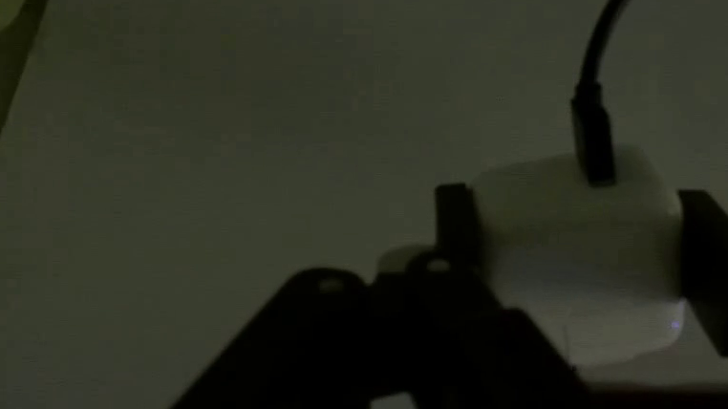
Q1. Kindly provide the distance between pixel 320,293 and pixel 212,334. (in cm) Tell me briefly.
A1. Looks like 23.1 cm.

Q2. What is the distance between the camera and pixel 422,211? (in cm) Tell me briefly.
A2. 26.2 cm or so.

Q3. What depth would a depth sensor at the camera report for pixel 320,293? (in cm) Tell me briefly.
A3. 11.6 cm, roughly.

